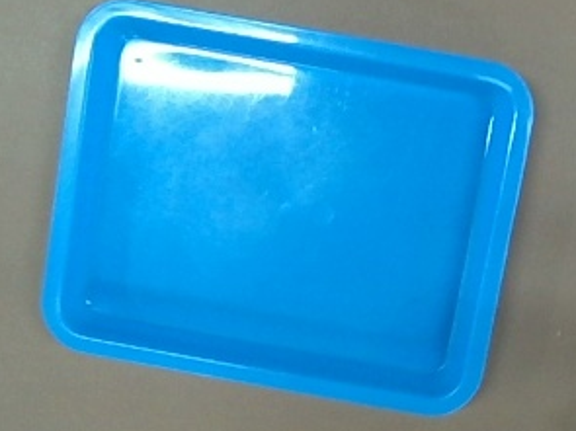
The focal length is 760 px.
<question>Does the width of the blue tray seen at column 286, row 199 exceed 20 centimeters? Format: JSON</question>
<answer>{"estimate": true}</answer>
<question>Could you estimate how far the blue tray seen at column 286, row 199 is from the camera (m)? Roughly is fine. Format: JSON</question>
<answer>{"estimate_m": 0.58}</answer>
